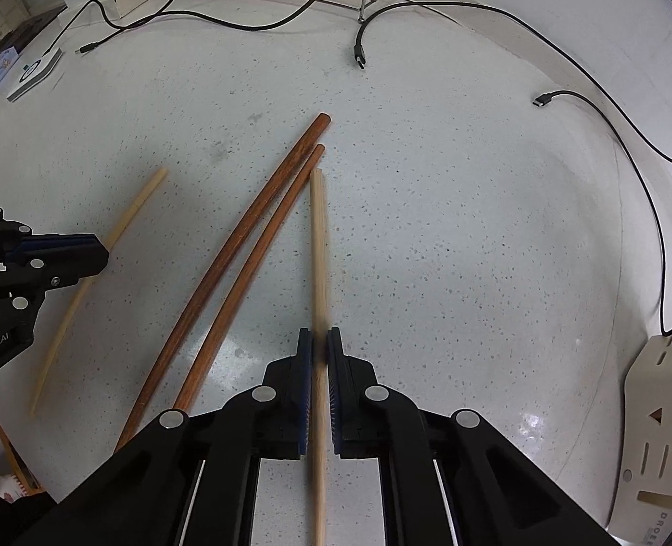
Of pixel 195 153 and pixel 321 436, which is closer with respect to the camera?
pixel 321 436

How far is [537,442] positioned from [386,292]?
0.137 meters

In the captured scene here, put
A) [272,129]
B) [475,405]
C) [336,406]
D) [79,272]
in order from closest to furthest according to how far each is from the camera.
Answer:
[336,406] → [79,272] → [475,405] → [272,129]

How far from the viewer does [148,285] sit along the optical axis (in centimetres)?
13.0

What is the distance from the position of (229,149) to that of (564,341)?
0.234 meters

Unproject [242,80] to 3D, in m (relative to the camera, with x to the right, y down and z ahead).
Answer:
(-0.062, -0.132, 0.164)

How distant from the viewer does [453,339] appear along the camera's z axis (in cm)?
13.7

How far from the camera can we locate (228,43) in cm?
17.4

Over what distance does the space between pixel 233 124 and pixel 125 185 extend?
0.253 ft

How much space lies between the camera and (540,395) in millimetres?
133

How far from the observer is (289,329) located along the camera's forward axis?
0.132 metres

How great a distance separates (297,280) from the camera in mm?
137

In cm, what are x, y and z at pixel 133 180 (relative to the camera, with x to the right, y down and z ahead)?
(-12.2, -5.6, 14.2)

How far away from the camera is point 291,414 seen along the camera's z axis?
74 mm

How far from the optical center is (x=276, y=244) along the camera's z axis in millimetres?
140

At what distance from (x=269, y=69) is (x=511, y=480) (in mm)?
243

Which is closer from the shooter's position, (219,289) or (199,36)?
(219,289)

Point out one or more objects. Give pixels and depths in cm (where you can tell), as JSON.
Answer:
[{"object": "cream slotted utensil holder", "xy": [665, 418]}, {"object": "small white box", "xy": [34, 72]}, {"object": "brown chopsticks", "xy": [260, 212], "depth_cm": 13.9}]
